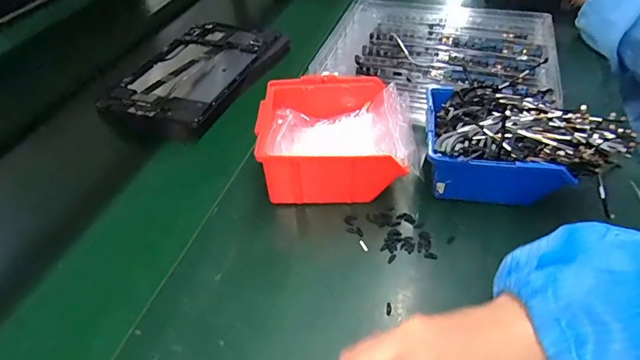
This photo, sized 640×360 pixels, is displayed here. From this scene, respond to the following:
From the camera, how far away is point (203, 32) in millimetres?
644

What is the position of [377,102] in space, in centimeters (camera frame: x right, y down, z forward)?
(6.2, -8.3, 43.9)

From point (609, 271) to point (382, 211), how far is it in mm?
182

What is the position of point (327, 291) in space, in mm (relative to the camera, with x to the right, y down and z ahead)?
(6, 89, 328)

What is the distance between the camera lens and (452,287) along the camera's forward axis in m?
0.328

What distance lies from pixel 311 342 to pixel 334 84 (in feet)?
0.840

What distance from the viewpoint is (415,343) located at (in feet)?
0.722

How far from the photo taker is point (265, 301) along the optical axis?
323 mm

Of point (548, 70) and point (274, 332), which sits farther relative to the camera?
point (548, 70)

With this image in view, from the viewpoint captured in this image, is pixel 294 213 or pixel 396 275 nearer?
pixel 396 275

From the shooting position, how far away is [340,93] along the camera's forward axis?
1.432 feet

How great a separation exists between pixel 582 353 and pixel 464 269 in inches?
4.67

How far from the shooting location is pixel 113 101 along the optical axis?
20.07 inches

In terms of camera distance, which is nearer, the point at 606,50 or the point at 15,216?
the point at 606,50

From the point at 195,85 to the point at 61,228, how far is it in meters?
0.932

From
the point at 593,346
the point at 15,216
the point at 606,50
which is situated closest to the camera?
the point at 593,346

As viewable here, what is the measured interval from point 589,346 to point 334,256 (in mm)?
188

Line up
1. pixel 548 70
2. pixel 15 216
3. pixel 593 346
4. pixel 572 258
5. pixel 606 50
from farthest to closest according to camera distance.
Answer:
pixel 15 216
pixel 606 50
pixel 548 70
pixel 572 258
pixel 593 346

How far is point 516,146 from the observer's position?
0.354m

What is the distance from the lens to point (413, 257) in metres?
0.349

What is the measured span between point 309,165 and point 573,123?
0.229 m

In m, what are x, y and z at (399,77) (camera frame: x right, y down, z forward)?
(0.091, -0.117, 0.468)

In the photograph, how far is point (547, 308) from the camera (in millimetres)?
239
